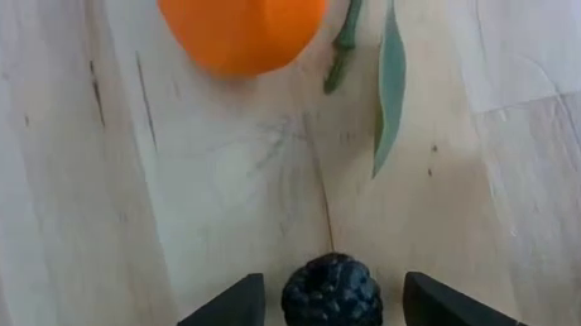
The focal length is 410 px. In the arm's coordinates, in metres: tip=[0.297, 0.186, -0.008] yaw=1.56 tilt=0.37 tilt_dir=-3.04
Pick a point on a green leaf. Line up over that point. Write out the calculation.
Green leaf: pixel (392, 89)
Spot straight below the gripper: (345, 295)
Gap right in the image: about 0.012 m
Gap up in the image: about 0.055 m
Image right, in the arm's axes = (cos(yaw), sin(yaw)) = (cos(1.56), sin(1.56)) = (0.011, 1.000)
Image up, in the arm's axes = (-sin(yaw), cos(yaw)) = (-1.000, 0.011)
Move = gap right * image right + gap up * image up = 0.012 * (0.011, 1.000) + 0.055 * (-1.000, 0.011) = (-0.055, 0.013) m
Goal = tip + move = (0.297, 0.186) + (-0.055, 0.013) = (0.242, 0.199) m
Distance to move = sqrt((-0.055)^2 + 0.013^2) = 0.057 m
Lined up to begin with (within 0.02 m)? 0.057 >= 0.02, so no
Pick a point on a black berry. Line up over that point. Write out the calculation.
Black berry: pixel (332, 305)
Spot straight below the gripper: (345, 295)
Gap right in the image: about -0.004 m
Gap up in the image: about 0.001 m
Image right, in the arm's axes = (cos(yaw), sin(yaw)) = (cos(1.56), sin(1.56)) = (0.011, 1.000)
Image up, in the arm's axes = (-sin(yaw), cos(yaw)) = (-1.000, 0.011)
Move = gap right * image right + gap up * image up = -0.004 * (0.011, 1.000) + 0.001 * (-1.000, 0.011) = (-0.001, -0.004) m
Goal = tip + move = (0.297, 0.186) + (-0.001, -0.004) = (0.296, 0.182) m
Distance to move = sqrt((-0.001)^2 + (-0.004)^2) = 0.004 m
Lined up to begin with (within 0.02 m)? 0.004 < 0.02, so yes
